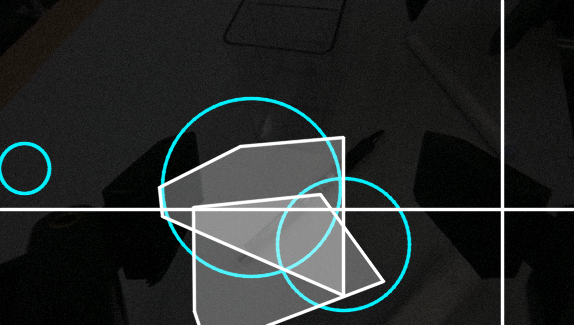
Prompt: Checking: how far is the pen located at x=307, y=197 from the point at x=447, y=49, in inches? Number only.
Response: 8.0

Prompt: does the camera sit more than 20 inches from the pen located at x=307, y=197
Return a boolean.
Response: false

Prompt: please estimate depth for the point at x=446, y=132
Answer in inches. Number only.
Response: 9.4

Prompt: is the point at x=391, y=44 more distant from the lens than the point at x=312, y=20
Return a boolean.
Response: true

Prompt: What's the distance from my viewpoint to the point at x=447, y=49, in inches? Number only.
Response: 11.0

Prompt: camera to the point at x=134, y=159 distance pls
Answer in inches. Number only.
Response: 10.0

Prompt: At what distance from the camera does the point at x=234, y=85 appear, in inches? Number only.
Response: 11.1

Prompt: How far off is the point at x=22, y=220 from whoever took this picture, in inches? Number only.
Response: 9.3

